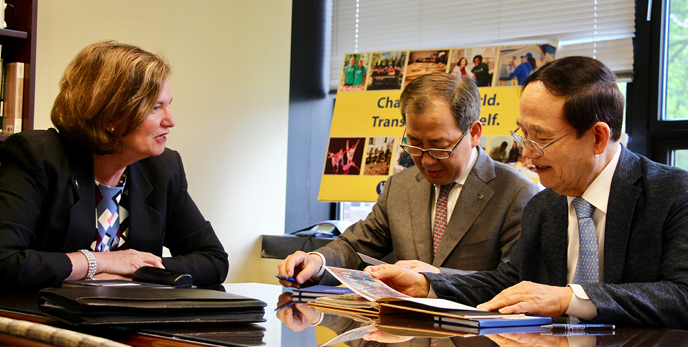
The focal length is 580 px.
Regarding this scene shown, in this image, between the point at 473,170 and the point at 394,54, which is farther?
the point at 394,54

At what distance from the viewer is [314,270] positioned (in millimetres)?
1938

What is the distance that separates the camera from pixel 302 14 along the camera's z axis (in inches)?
159

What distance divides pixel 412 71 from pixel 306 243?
1.22 metres

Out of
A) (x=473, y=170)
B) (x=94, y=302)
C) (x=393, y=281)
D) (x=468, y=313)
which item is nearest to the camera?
(x=94, y=302)

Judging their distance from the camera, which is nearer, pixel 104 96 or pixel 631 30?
pixel 104 96

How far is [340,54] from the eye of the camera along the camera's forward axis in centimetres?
407

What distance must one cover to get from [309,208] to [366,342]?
3251 mm

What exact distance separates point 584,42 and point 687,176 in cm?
210

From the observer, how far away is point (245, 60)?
3.69 metres

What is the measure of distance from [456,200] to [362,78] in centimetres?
151

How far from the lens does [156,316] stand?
975 millimetres

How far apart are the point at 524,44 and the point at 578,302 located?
2.14 meters

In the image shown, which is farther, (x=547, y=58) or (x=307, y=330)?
(x=547, y=58)

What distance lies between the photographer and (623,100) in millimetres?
1546

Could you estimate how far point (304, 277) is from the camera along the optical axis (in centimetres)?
189

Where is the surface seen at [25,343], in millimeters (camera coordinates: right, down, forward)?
(-487, 260, 879)

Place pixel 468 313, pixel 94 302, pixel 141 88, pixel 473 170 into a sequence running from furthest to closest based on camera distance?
pixel 473 170, pixel 141 88, pixel 468 313, pixel 94 302

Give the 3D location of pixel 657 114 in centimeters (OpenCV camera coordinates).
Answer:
(171, -32, 313)

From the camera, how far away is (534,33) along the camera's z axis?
11.4ft

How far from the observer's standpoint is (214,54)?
11.4 feet

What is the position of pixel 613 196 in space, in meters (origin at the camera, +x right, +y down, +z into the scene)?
(0.69, 0.06, 1.47)

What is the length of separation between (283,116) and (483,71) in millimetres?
1434
